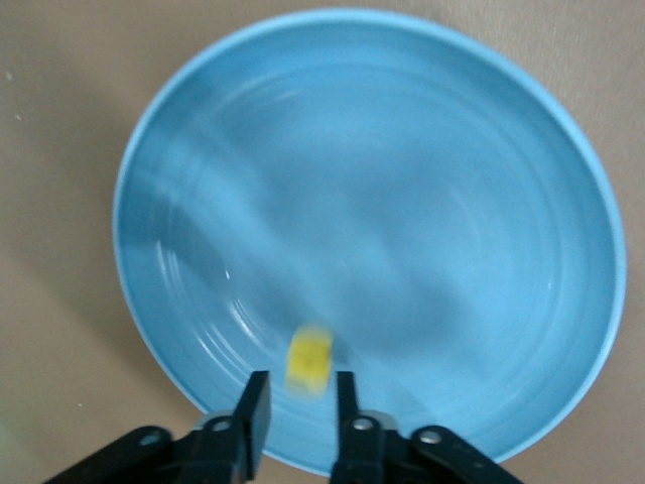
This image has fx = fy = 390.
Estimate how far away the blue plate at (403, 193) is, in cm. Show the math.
Actual size ≈ 18.9 cm
Edges: (117, 261), (619, 218)
Size in pixels = √((619 − 117)² + (261 − 218)²) = 504 px
Distance = focal length × actual size / size in pixels = 390 × 18.9 / 504 = 14.6 cm
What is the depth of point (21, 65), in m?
0.18
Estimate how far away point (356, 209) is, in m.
0.16
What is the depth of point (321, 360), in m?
0.18
